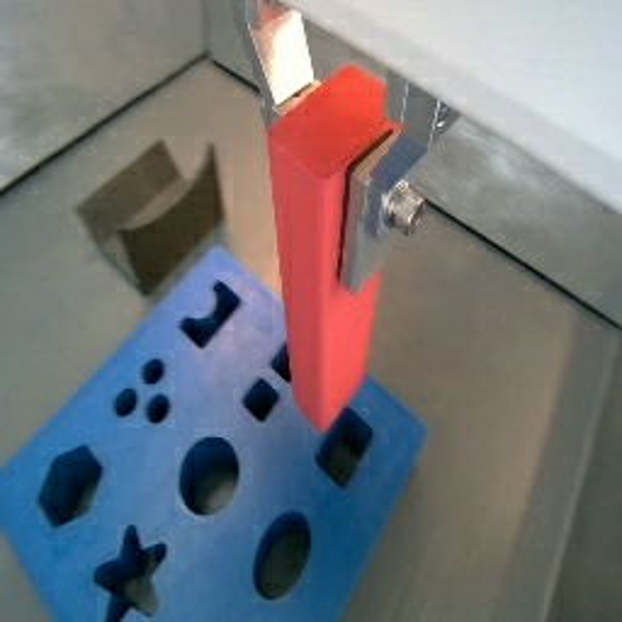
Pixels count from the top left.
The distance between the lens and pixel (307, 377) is 201 mm.
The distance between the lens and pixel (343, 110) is 125 mm.
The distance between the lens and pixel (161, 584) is 237 mm.
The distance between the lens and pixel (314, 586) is 238 mm.
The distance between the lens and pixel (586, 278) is 395 mm.
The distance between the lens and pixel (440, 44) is 72 mm.
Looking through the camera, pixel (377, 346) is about 374 mm away.
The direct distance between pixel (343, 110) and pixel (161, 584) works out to 234 mm.
